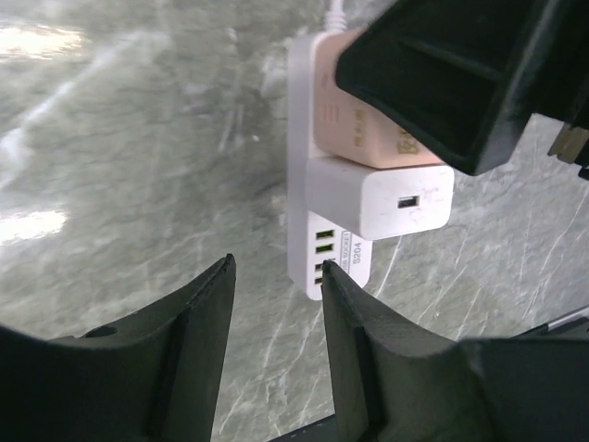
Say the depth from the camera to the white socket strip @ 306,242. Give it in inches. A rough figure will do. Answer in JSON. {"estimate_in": 9}
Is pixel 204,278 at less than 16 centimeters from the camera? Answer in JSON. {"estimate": true}
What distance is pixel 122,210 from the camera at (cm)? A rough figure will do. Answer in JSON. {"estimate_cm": 20}
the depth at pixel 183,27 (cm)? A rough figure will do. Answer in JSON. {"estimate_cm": 18}
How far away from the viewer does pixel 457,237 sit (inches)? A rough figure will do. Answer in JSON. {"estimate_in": 13}
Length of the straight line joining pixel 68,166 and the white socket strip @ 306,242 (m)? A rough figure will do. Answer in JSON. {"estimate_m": 0.13}
